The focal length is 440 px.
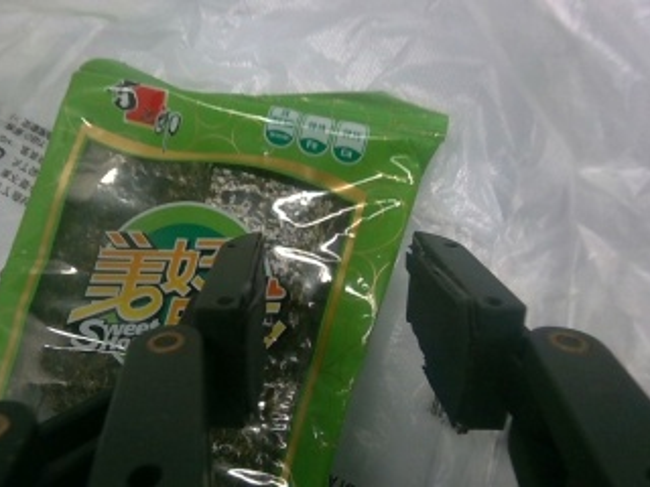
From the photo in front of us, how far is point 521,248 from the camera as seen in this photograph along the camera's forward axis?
0.14m

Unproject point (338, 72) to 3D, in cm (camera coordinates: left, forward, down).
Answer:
(-0.4, 15.5, -6.0)

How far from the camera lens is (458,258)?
90mm

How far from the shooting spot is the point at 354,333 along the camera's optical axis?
121 mm

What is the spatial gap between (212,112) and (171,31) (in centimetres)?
5.6

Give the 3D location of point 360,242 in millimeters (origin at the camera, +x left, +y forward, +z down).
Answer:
(-10, 124, 0)

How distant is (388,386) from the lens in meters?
0.13

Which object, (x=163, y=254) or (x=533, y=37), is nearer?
(x=163, y=254)

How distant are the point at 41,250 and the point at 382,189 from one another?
0.10m

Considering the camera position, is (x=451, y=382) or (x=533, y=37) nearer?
(x=451, y=382)

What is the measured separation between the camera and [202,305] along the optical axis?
72 millimetres

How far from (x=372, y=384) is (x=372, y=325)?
0.064 ft

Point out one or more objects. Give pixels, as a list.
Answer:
- green snack packet (206, 252)

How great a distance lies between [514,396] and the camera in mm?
72

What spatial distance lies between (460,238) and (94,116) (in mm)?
117

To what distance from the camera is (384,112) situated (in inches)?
5.12

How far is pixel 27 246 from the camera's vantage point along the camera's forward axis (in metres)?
0.12

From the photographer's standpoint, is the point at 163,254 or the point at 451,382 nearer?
the point at 451,382
